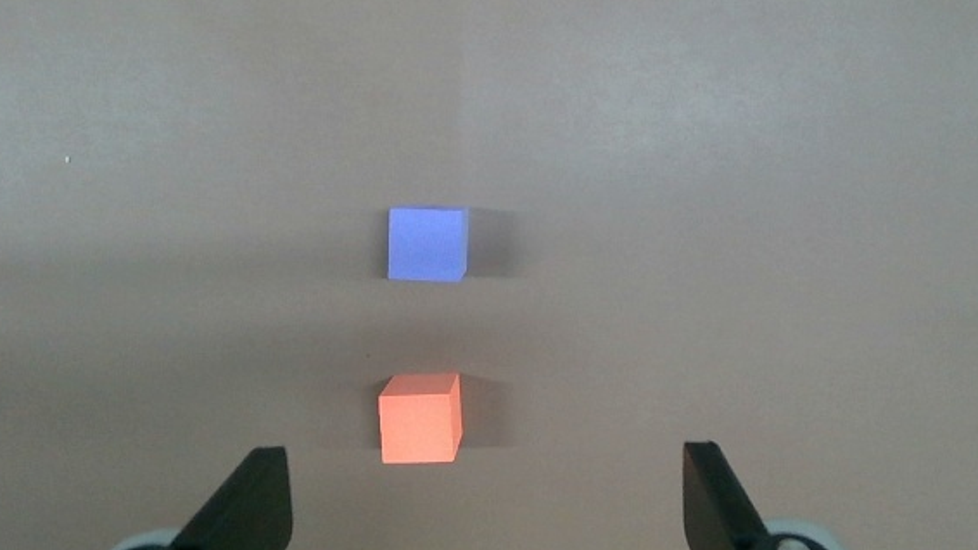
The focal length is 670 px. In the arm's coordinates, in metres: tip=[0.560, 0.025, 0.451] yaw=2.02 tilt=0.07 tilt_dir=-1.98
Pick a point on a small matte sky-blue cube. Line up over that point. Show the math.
Small matte sky-blue cube: pixel (429, 236)
Where the gripper would land: (537, 245)
Error right in the picture ~ -0.087 m
Error up in the picture ~ 0.017 m
Picture right, in the arm's axes = (cos(yaw), sin(yaw)) = (cos(2.02), sin(2.02)) = (-0.434, 0.901)
Picture up, in the arm's axes = (-sin(yaw), cos(yaw)) = (-0.901, -0.434)
Move = error right * picture right + error up * picture up = -0.087 * (-0.434, 0.901) + 0.017 * (-0.901, -0.434) = (0.022, -0.086) m
Target = tip + move = (0.560, 0.025) + (0.022, -0.086) = (0.582, -0.061) m
Length of the move = sqrt(0.022**2 + (-0.086)**2) = 0.089 m
Lined up before the move (within 0.02 m)? 0.089 >= 0.02, so no
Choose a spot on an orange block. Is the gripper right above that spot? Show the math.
Orange block: pixel (417, 403)
Where the gripper would land: (537, 245)
Error right in the picture ~ -0.104 m
Error up in the picture ~ -0.128 m
Picture right, in the arm's axes = (cos(yaw), sin(yaw)) = (cos(2.02), sin(2.02)) = (-0.434, 0.901)
Picture up, in the arm's axes = (-sin(yaw), cos(yaw)) = (-0.901, -0.434)
Move = error right * picture right + error up * picture up = -0.104 * (-0.434, 0.901) + (-0.128) * (-0.901, -0.434) = (0.160, -0.038) m
Target = tip + move = (0.560, 0.025) + (0.160, -0.038) = (0.720, -0.013) m
Length of the move = sqrt(0.160**2 + (-0.038)**2) = 0.164 m
Lined up (within 0.02 m)? 0.164 >= 0.02, so no
